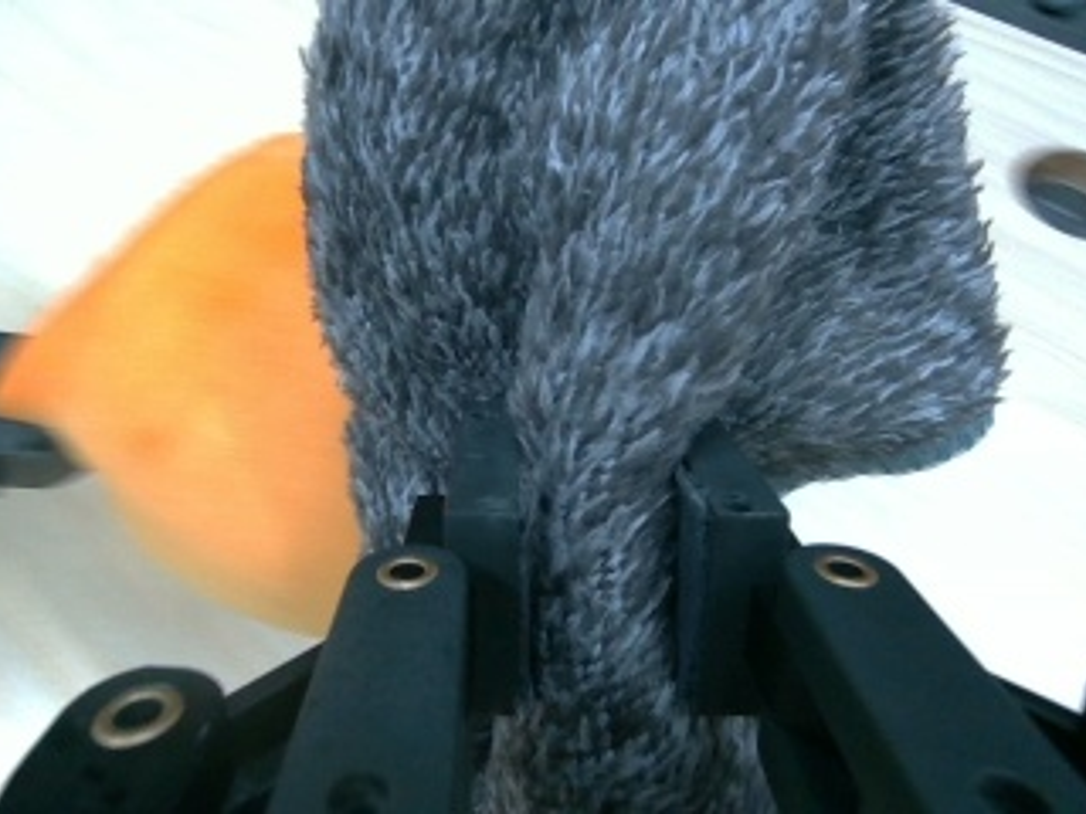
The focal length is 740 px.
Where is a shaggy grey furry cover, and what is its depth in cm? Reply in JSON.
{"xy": [649, 218], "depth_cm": 7.7}
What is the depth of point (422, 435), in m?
0.094
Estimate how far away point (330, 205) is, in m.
0.087
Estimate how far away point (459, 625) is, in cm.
6.3
